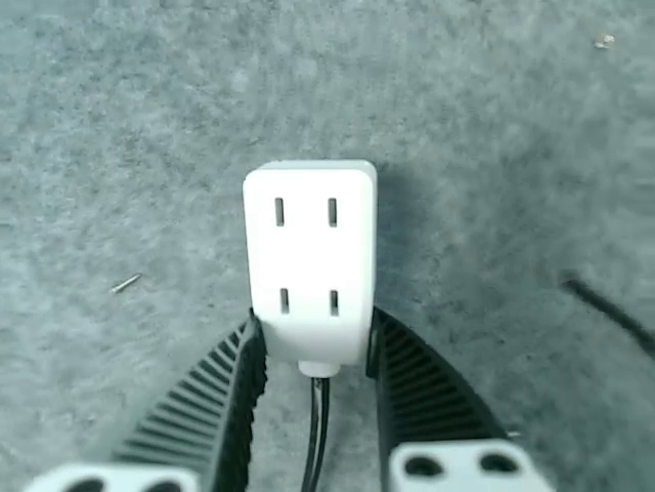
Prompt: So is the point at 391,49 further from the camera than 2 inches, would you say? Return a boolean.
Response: True

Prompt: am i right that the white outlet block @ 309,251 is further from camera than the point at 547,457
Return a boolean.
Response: False

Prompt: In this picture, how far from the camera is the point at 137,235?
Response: 5.7 inches.

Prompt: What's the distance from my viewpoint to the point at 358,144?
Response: 5.4 inches.

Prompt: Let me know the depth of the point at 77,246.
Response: 5.7 inches.

